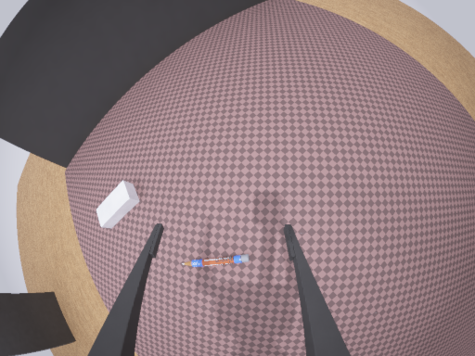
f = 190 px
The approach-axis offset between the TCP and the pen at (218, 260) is thirty-seven millimetres.
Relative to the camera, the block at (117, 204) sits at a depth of two hundred seventy-three millimetres.
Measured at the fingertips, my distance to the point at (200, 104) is two hundred sixty-eight millimetres.
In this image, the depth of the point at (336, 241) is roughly two hundred eight millimetres.
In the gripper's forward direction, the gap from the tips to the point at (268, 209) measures ninety millimetres.
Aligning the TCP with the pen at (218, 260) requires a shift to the left.
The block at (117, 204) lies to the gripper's left.
